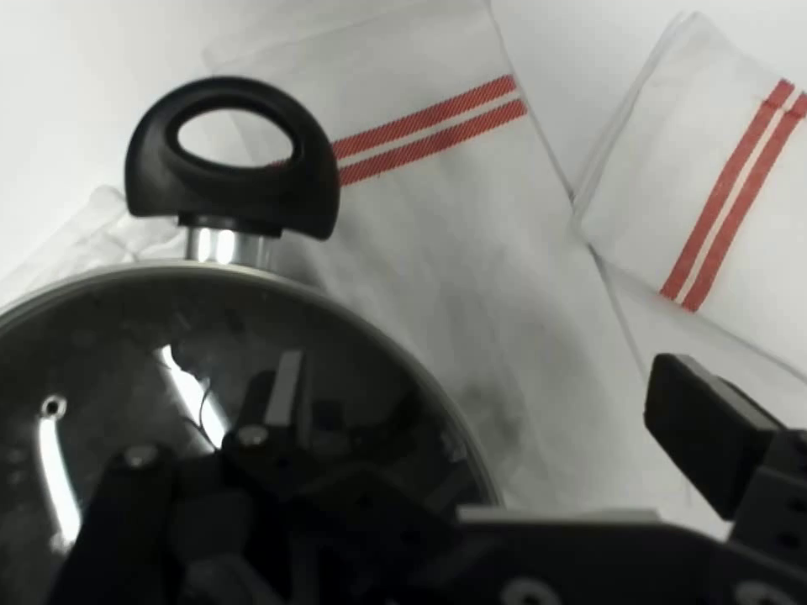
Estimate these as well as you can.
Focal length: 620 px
[request] Planning a pinch grasp: is the pot handle at pixel [271, 198] narrower than the 3.7 centimetres finger gap?
[reply] no
[request] Camera-to-pot handle at pixel [271, 198] range (cm)? Round it.
[reply] 23
